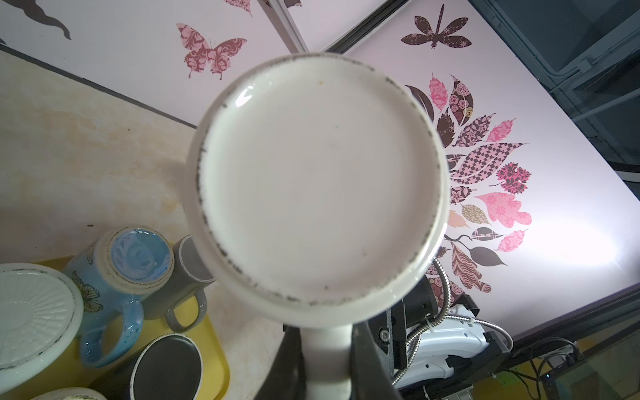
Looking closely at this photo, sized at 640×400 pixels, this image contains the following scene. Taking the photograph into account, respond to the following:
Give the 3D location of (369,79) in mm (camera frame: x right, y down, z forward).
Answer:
(13, -30, 65)

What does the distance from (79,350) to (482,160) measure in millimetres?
901

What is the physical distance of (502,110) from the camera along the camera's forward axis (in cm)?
66.5

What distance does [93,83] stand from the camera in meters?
0.491

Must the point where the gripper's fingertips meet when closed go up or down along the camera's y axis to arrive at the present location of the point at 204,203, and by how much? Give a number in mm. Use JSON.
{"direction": "up", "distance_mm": 48}

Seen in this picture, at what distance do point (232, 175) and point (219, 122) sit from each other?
0.014 m

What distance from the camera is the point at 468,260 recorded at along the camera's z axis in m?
0.668

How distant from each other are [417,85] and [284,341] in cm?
83.0

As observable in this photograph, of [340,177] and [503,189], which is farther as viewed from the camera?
[503,189]

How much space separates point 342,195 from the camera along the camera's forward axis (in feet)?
0.203

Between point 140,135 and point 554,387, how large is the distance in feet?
3.423

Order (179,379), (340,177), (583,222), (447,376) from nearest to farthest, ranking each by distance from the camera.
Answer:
1. (340,177)
2. (179,379)
3. (447,376)
4. (583,222)

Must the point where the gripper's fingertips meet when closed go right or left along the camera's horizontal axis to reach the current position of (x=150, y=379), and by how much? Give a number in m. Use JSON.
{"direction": "left", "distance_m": 0.177}

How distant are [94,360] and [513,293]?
88.7 centimetres

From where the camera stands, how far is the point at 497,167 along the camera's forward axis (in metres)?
0.661

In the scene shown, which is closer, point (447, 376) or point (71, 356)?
point (71, 356)

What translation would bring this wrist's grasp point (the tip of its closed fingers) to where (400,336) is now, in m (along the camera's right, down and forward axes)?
(0.066, 0.065, 0.096)

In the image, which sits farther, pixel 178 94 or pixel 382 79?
pixel 178 94

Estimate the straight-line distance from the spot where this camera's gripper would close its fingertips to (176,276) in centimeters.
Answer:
28.8

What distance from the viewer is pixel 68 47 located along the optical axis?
0.435 metres

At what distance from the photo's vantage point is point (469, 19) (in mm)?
707

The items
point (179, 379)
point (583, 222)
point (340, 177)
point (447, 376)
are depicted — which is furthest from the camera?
point (583, 222)

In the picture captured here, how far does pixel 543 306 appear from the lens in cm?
61.1

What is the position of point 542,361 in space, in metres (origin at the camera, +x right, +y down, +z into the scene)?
(0.499, 0.364, 0.509)

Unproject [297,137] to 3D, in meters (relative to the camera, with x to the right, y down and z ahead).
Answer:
(-0.007, -0.014, 0.063)

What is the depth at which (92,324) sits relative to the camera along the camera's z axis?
251 mm

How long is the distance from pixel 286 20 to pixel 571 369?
100.0 cm
